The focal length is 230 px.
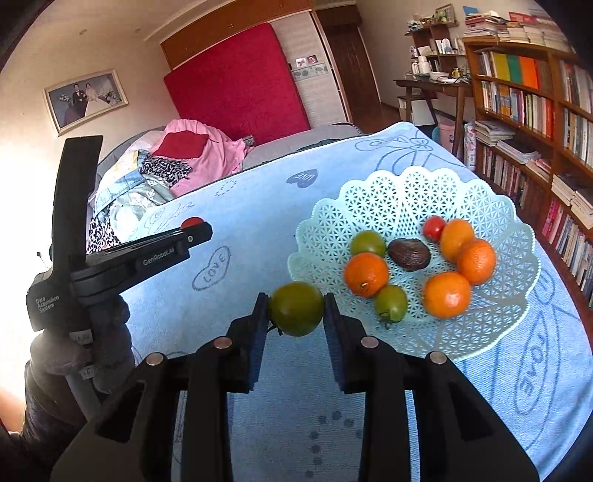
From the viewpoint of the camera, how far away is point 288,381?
0.558ft

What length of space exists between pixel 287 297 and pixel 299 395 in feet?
0.354

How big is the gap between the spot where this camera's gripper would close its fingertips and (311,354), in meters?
0.082

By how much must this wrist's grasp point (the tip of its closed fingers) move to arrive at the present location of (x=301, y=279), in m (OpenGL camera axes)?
(0.005, 0.008, -0.047)

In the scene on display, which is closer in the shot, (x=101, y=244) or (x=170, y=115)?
(x=101, y=244)

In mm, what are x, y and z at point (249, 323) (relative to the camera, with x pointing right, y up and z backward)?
(-19, -34, -93)

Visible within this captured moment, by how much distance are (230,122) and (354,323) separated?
3.367 meters

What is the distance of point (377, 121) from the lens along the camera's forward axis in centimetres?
313.0

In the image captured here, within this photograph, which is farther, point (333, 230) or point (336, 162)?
point (336, 162)

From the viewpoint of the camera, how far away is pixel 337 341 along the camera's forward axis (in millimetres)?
82

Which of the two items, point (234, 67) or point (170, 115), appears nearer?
point (234, 67)

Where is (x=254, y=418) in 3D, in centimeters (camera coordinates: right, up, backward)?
(-3.4, -15.0, -15.1)

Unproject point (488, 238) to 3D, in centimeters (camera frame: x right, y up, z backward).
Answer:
(19.0, 0.5, -16.2)

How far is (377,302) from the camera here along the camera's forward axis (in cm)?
16.9

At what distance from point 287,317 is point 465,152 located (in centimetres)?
208.0

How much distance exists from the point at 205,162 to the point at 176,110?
2.213m

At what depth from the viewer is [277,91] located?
8.325ft

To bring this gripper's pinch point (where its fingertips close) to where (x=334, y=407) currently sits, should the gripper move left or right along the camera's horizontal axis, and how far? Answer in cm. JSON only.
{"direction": "right", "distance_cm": 3.0}

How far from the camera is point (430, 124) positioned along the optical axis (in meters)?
2.165

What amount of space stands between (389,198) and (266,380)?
234mm

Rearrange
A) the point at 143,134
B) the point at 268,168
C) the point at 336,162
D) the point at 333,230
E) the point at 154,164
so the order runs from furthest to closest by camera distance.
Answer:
the point at 143,134 → the point at 154,164 → the point at 268,168 → the point at 336,162 → the point at 333,230

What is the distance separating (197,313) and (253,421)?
15.5cm

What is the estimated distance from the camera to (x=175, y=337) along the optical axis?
0.241 m

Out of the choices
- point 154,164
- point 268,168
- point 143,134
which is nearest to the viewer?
point 268,168

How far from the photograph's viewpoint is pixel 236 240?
347 mm

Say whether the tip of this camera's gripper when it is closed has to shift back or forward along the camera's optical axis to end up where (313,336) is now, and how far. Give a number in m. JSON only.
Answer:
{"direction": "forward", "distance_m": 0.066}

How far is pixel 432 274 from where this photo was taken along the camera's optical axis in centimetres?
18.4
